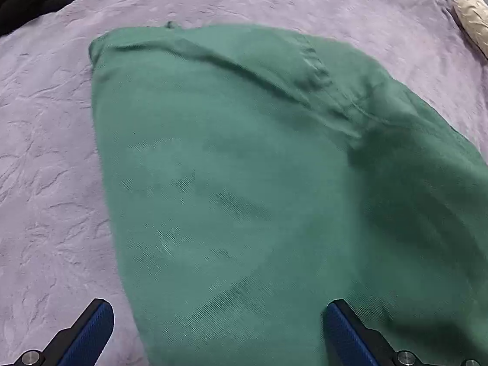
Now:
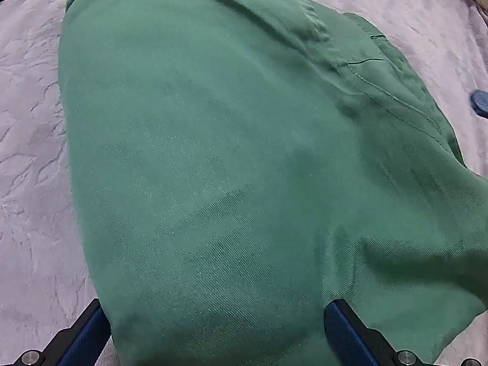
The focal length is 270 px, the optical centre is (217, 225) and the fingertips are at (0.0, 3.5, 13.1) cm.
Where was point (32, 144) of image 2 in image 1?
[89, 197]
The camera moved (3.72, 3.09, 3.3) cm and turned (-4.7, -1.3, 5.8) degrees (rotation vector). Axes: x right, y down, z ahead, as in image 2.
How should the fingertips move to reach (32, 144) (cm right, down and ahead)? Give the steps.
Match in image 1: (89, 197)
Lens distortion: too large to triangulate
Estimated depth ≈ 15.3 cm
Right of the camera ≈ -13.2 cm
Down from the camera ≈ -5.8 cm
Offset = (right, down, depth) − fingertips = (-13.2, -5.8, 15.3) − (0.0, 3.5, 13.1) = (-13.2, -9.3, 2.2) cm
Between the fingers? no
